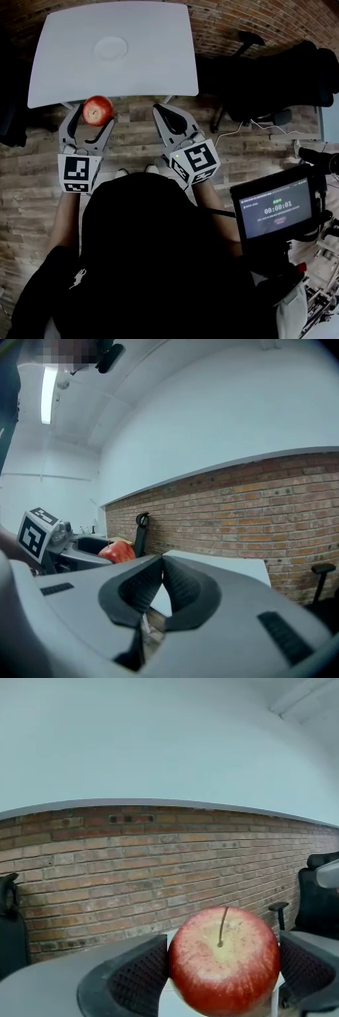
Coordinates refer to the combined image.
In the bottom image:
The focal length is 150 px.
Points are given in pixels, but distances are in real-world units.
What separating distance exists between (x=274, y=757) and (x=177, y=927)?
1524 mm

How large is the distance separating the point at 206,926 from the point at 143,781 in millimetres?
733

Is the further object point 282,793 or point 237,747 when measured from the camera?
point 282,793

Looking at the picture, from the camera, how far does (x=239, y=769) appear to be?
87.4cm

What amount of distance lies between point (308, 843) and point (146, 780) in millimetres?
1746

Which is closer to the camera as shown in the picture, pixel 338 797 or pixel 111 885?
pixel 111 885

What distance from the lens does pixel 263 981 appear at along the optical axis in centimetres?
4.7

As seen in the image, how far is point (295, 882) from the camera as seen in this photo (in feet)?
3.496

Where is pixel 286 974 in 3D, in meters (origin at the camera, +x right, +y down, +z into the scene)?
(0.058, 0.071, 0.047)

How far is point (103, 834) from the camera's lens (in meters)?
0.770

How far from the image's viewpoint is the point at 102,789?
0.661m

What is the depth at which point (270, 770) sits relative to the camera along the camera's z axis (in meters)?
0.970

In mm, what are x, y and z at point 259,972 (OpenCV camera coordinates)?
(40, 64, 50)

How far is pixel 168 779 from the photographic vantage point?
0.740 metres

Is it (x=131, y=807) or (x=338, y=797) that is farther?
(x=338, y=797)

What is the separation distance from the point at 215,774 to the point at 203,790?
0.502 feet

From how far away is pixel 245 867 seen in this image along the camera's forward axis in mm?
938

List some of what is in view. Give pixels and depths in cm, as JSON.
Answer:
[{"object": "brick wall", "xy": [109, 873], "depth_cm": 75.0}, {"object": "red apple", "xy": [223, 963], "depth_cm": 5.9}]
